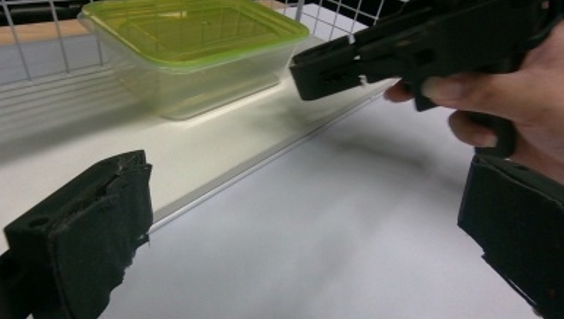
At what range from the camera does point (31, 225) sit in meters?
0.056

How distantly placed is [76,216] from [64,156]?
14.5 cm

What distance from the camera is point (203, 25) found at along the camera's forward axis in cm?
30.3

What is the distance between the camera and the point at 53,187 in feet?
0.528

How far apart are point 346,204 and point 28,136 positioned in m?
0.201

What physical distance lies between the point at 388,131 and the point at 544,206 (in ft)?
0.767

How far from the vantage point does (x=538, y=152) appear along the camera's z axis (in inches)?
7.75

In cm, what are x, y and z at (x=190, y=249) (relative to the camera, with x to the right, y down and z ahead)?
(-4.8, 4.8, 16.6)

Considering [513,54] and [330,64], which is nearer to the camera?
[513,54]

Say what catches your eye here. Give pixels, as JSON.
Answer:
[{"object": "container", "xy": [191, 47]}]

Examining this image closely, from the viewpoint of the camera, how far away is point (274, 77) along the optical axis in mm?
287

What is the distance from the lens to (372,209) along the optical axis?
217 mm

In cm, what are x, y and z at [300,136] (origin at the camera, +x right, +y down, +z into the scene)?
(1.5, -1.9, 25.2)

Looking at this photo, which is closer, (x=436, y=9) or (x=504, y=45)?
(x=504, y=45)

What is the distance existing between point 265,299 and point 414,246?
10.2cm

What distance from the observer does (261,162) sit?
0.224 meters

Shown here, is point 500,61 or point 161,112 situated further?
point 161,112

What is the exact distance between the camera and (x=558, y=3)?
0.502 feet
